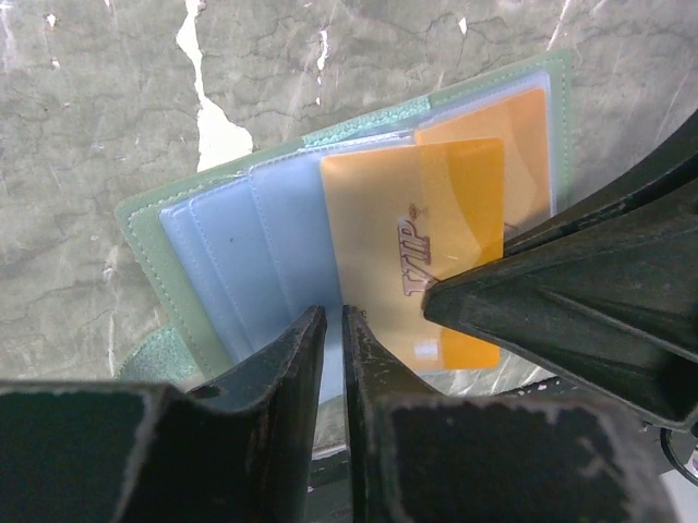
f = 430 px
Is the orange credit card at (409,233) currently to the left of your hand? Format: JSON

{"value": false}

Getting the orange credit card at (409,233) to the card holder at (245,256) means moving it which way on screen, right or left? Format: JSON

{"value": "left"}

